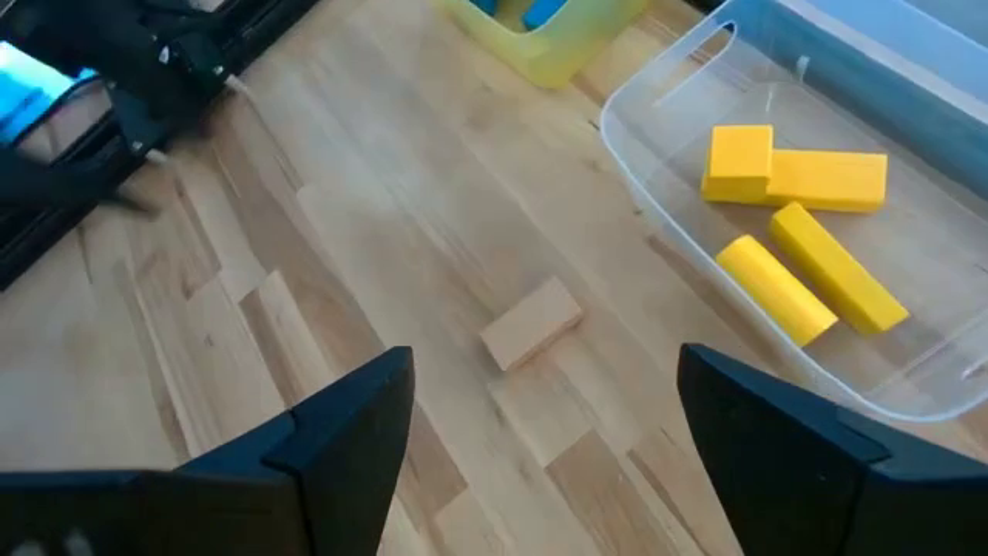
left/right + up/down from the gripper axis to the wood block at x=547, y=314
1.7 centimeters right and 7.2 centimeters down
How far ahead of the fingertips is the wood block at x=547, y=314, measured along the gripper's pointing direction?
18.5 centimeters
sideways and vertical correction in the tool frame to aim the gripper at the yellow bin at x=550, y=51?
2.1 centimeters right and 8.1 centimeters up
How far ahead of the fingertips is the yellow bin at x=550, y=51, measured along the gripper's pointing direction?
27.0 centimeters
